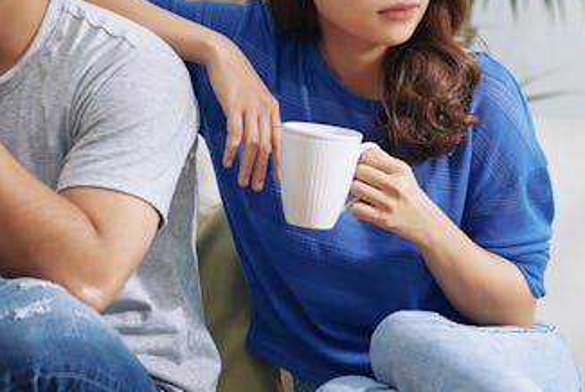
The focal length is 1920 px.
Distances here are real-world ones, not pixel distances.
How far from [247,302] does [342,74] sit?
30 cm

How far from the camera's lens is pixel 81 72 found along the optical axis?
2043mm

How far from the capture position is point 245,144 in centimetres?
210

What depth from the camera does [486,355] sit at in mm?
1954

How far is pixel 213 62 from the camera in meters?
2.16

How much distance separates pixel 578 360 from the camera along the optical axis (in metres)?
2.47

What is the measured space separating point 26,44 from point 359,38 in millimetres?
398

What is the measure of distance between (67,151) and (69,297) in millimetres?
261

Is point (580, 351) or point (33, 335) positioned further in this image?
point (580, 351)

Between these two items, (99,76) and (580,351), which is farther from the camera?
(580,351)

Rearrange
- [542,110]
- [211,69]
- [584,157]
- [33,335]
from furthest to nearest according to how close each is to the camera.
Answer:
[542,110] > [584,157] > [211,69] > [33,335]

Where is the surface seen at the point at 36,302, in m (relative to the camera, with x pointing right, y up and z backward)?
(-0.24, -0.10, -1.79)

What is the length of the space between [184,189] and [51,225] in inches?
11.5

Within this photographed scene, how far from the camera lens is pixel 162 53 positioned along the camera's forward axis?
2096mm

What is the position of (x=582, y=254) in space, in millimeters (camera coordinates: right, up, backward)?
(377, -76, -2504)

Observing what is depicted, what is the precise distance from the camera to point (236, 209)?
7.36 ft

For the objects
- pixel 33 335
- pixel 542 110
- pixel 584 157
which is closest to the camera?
pixel 33 335

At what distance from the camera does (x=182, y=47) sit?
220 cm

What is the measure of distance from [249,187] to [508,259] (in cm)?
31

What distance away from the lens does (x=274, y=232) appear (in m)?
2.20

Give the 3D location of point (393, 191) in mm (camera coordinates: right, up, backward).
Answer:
(106, 5, -2023)

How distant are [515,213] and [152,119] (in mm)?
450

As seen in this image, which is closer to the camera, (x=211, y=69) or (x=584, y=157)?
(x=211, y=69)
